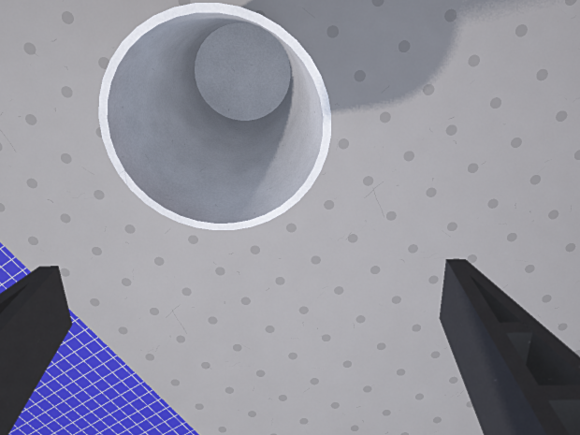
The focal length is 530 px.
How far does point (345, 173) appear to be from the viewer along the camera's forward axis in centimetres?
32.0

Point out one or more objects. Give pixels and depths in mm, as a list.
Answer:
- cup [214, 116]: 294 mm

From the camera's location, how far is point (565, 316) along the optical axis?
36.3 cm

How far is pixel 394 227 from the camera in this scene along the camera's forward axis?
0.335m

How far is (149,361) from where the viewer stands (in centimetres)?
38.1

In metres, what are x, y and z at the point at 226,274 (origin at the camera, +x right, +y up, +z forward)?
(-0.042, -0.038, 0.350)

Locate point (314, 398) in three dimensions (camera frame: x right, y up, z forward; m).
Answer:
(0.019, -0.135, 0.395)

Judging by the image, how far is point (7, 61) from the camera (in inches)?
11.55

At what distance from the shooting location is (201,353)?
378 millimetres

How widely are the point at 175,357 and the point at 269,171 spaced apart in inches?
7.93

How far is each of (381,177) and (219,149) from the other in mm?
107

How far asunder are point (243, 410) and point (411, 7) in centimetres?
30.1

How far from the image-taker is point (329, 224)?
334mm

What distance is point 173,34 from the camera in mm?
214

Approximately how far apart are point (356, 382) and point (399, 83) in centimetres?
21.7
